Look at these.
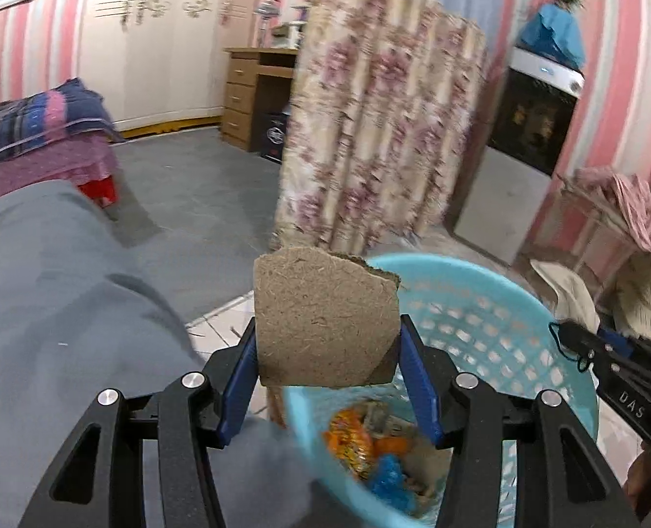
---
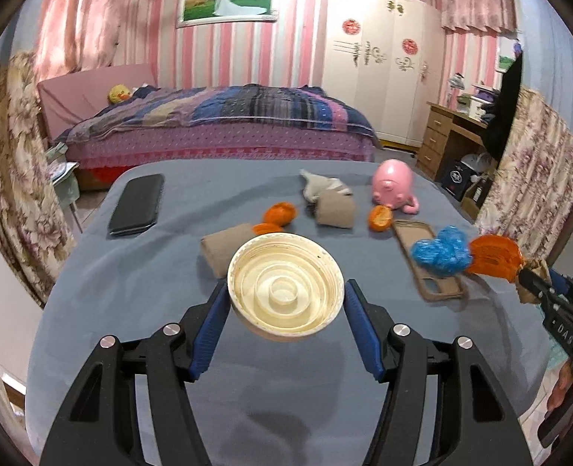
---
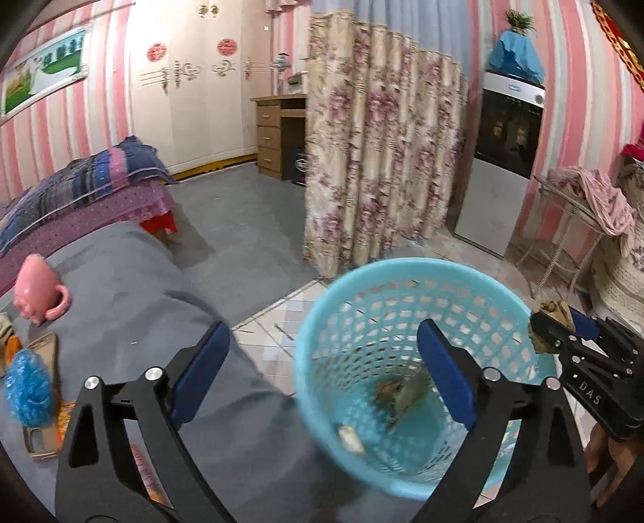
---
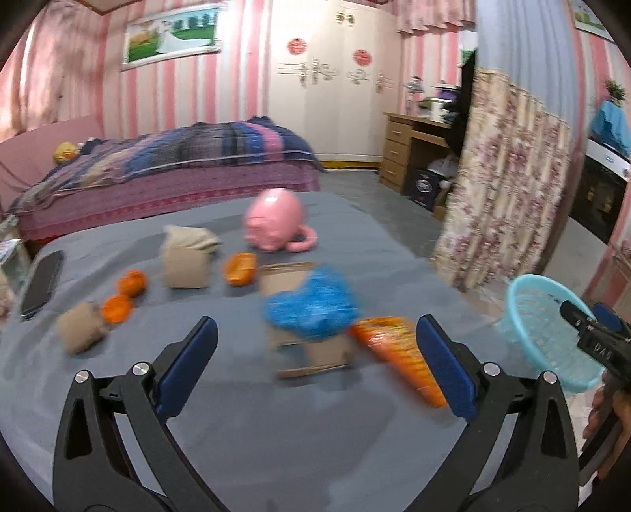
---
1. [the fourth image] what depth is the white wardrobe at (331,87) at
2.195 metres
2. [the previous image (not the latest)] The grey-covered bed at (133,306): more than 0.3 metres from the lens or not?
No
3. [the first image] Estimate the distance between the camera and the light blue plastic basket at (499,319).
0.269 metres
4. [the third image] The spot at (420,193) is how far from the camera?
1.041 metres
